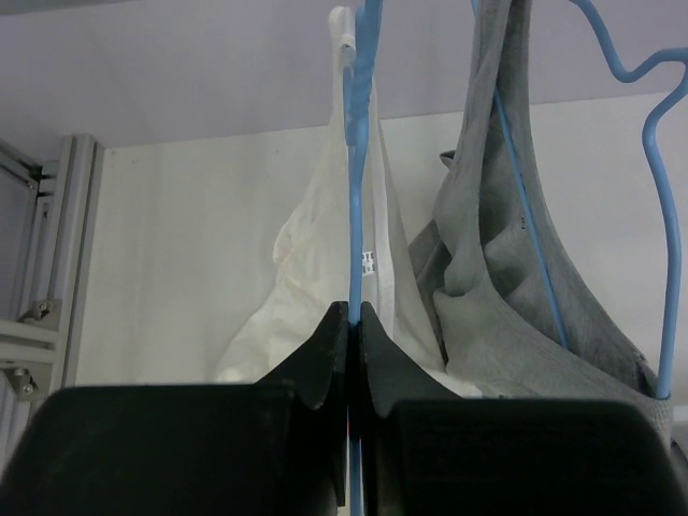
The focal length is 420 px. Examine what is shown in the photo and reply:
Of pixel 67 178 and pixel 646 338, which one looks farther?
pixel 67 178

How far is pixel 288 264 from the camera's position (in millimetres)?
564

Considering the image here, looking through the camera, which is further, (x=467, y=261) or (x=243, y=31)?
(x=243, y=31)

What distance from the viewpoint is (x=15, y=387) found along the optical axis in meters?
0.473

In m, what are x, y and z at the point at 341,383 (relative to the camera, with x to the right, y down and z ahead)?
(-0.002, 0.025, 0.083)

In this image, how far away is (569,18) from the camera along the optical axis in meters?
0.490

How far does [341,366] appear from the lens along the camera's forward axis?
9.0 centimetres

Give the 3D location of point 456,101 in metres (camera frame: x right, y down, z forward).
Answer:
(0.156, -0.230, 0.611)

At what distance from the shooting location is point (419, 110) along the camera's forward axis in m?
0.622

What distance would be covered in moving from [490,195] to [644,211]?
402 mm

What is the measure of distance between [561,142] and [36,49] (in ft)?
2.219

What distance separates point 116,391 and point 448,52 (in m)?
0.575

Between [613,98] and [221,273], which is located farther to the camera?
[613,98]

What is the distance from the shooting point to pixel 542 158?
1.980 feet

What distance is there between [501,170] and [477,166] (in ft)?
0.071

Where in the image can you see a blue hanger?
(355, 161)

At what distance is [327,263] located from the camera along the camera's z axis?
21.78 inches

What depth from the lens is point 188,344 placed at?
1.755 ft
